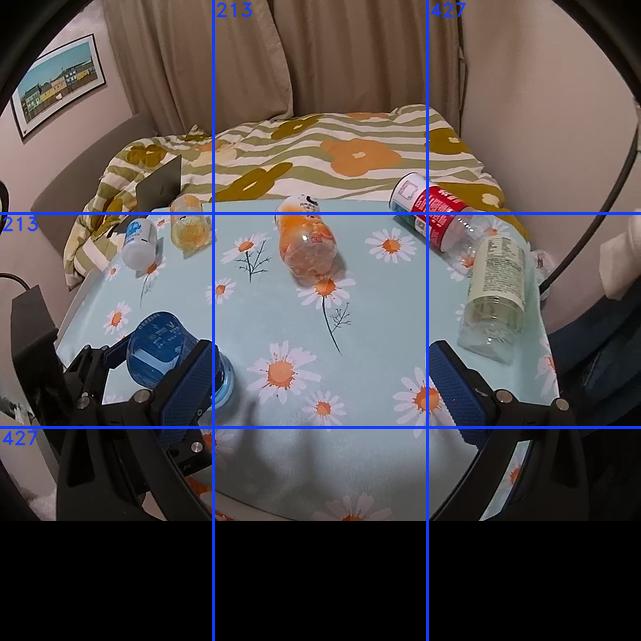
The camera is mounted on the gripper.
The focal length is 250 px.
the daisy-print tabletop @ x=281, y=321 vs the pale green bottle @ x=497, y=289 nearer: the pale green bottle
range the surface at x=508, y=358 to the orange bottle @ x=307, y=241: 237 mm
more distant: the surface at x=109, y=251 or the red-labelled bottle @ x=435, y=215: the surface at x=109, y=251
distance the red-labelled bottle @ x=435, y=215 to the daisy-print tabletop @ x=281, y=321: 204 mm
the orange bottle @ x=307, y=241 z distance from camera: 240 mm
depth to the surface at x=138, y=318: 275 mm
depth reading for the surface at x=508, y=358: 179 mm
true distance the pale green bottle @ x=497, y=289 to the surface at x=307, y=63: 1492 mm
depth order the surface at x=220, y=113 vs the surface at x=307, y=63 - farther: the surface at x=220, y=113
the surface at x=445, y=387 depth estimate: 88 mm
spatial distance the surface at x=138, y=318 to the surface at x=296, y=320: 237 mm
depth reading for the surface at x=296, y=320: 248 mm
